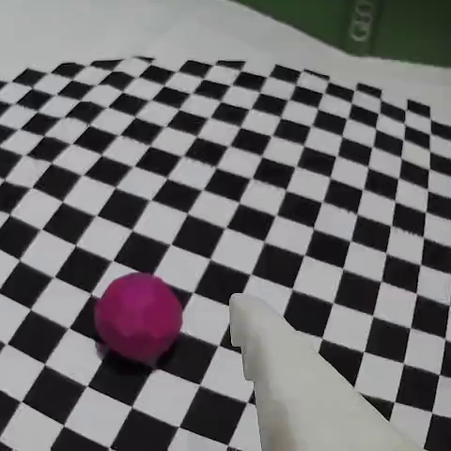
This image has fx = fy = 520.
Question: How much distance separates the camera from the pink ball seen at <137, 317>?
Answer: Around 7.2 inches

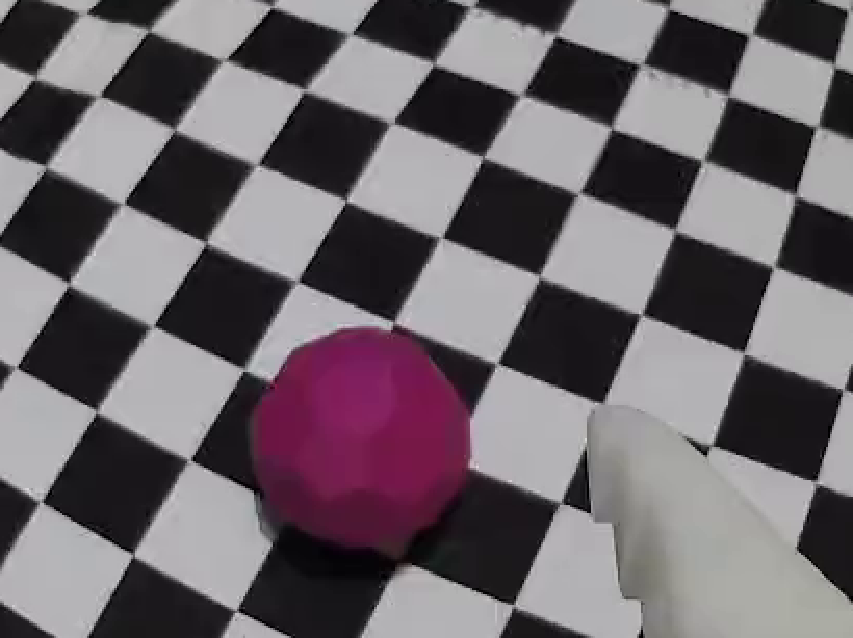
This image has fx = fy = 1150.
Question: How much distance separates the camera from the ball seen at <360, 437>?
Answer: Around 6.2 inches

